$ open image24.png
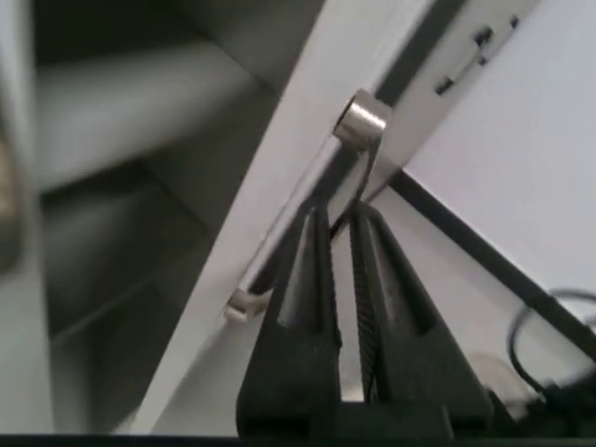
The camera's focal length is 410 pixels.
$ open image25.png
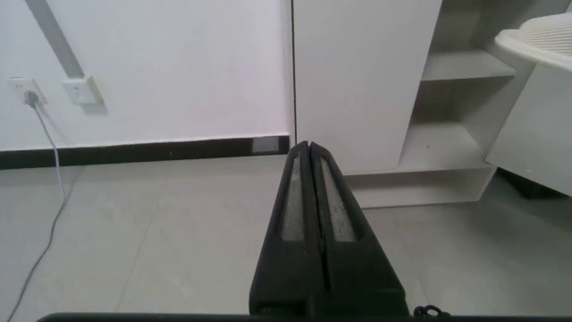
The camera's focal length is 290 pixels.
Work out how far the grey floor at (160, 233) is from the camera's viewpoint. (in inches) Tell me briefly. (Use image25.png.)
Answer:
The grey floor at (160, 233) sits about 26.1 in away.
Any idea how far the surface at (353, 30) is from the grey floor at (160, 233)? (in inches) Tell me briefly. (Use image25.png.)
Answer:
approx 22.6 in
